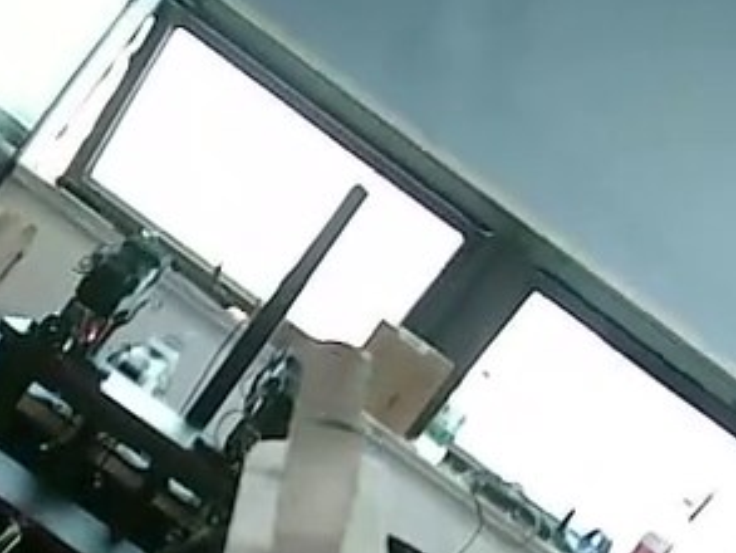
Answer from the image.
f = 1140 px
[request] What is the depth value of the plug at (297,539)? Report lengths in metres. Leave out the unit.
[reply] 0.114
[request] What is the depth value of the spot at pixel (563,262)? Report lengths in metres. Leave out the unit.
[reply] 2.205
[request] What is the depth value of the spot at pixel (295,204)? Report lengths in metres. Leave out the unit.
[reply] 2.277
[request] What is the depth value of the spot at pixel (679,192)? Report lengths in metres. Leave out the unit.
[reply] 2.058
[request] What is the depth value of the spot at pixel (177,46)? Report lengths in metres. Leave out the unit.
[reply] 2.243
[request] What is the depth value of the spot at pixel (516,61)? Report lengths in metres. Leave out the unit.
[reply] 2.077
